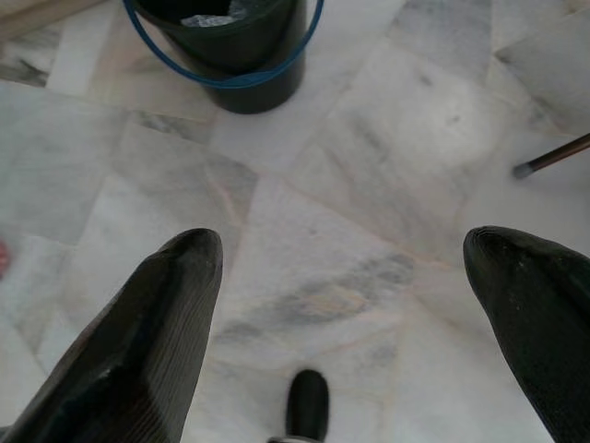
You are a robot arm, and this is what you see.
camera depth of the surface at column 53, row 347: 71.2 centimeters
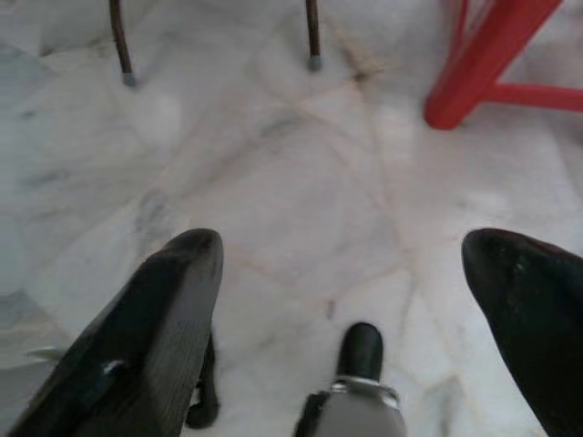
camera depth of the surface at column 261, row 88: 78.5 centimeters
